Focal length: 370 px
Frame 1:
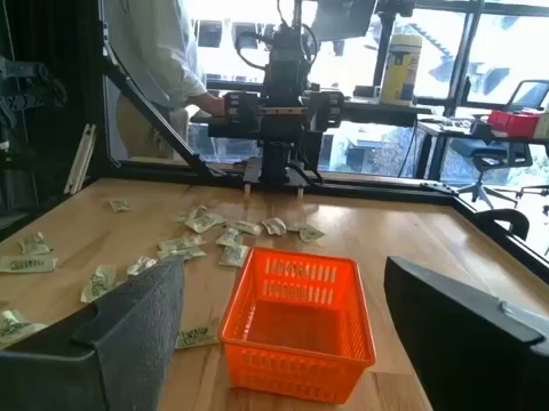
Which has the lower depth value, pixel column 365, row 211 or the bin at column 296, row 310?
The bin at column 296, row 310.
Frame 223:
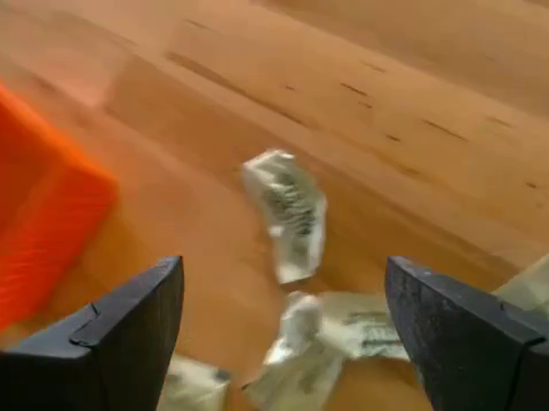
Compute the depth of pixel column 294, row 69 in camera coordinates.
0.186 m.
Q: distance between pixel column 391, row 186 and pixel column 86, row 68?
0.187 m.
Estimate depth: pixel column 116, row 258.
0.195 m.
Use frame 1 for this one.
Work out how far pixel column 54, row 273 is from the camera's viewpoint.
0.415 m.
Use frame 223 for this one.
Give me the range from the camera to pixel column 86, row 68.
0.216 m.
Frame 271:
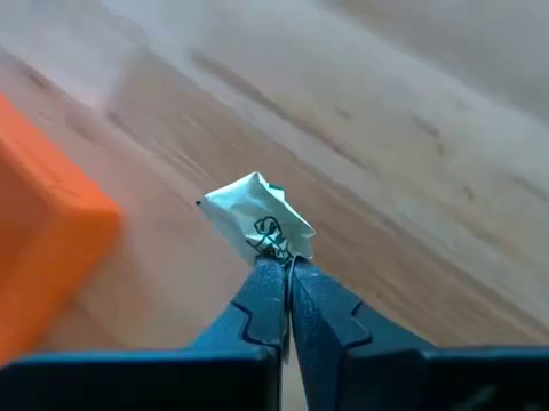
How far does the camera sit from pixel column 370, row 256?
0.147 m.
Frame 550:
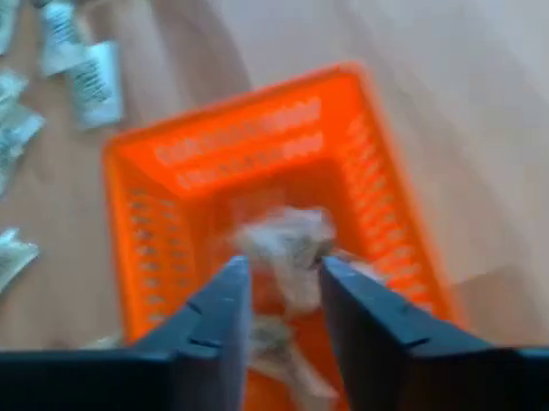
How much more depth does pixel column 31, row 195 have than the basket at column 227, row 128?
0.057 m.
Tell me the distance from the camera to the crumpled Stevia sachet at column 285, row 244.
0.168 m.
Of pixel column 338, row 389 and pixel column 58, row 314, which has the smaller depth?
Pixel column 338, row 389.
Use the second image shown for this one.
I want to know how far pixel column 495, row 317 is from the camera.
0.070 m.
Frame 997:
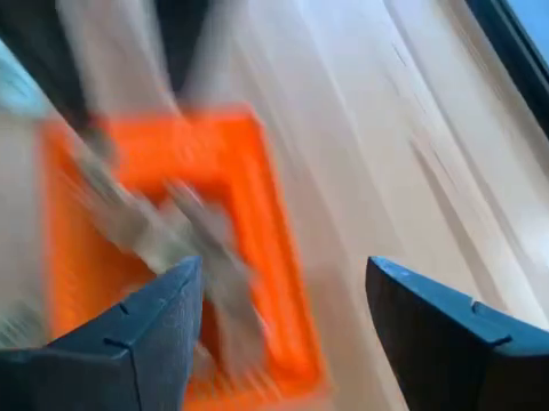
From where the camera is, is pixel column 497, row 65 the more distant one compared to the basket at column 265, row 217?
Yes.
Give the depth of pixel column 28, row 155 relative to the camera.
0.227 m.
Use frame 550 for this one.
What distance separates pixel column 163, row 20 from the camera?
0.241 m.
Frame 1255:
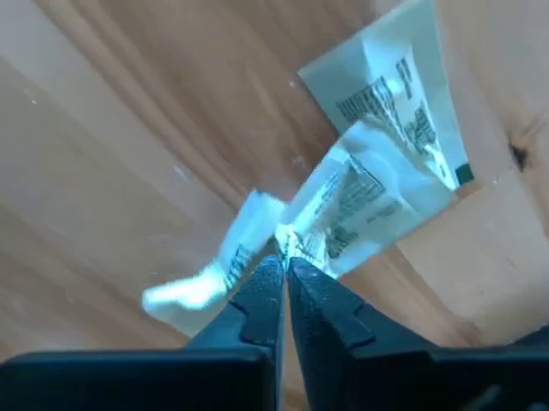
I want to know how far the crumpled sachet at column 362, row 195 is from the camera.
0.112 m.
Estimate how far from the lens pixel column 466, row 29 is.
0.103 m.
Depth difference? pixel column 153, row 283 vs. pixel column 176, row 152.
0.023 m.
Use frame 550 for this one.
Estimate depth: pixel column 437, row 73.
0.207 m.
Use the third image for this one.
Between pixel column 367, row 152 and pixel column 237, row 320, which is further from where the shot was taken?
Pixel column 367, row 152.
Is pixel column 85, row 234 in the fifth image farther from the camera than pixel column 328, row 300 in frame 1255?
Yes.
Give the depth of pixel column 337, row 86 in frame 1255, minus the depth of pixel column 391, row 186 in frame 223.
-0.067 m.
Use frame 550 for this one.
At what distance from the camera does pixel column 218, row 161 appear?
0.183 m.
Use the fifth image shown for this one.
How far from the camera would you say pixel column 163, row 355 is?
0.071 m.
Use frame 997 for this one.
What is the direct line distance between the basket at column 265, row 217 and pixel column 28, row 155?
0.158 m.
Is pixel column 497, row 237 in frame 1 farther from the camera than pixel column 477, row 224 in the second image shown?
Yes.
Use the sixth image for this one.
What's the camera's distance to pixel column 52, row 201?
0.109 m.
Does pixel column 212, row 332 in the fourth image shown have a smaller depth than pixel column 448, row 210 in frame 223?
Yes.
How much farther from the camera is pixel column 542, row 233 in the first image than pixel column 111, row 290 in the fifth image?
2.226 m.
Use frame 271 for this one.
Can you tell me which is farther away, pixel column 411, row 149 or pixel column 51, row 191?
Pixel column 411, row 149.
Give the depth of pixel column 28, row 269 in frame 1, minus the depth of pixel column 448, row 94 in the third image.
0.270 m.
